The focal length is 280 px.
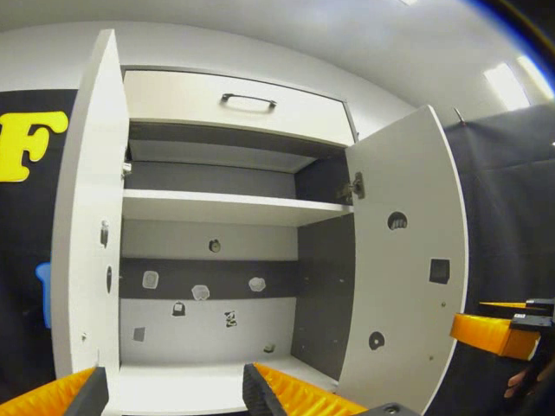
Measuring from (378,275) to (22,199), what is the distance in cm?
95.7

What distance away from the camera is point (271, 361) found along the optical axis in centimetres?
70.9

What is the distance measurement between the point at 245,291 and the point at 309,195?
35.4cm

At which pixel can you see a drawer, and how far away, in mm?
(240, 105), 496 mm

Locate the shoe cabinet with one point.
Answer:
(218, 210)

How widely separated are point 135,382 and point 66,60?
51.95 inches

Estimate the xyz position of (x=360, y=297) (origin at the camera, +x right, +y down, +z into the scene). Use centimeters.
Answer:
(19.2, 20.1, 55.4)

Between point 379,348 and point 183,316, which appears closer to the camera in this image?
point 379,348

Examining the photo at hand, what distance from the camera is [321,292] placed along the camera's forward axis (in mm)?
698

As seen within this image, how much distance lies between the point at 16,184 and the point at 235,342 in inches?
34.12

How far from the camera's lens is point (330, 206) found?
587 millimetres

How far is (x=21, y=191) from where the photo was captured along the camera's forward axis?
0.557 metres

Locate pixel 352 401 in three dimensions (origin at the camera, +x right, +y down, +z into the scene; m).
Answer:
(0.222, 0.449, 0.461)

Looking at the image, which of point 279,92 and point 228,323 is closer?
point 279,92

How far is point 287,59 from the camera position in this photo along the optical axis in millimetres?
1320

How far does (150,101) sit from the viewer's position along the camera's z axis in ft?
1.377

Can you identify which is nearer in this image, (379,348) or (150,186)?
(379,348)

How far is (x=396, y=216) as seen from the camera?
494mm

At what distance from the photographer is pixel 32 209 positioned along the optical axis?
568 mm
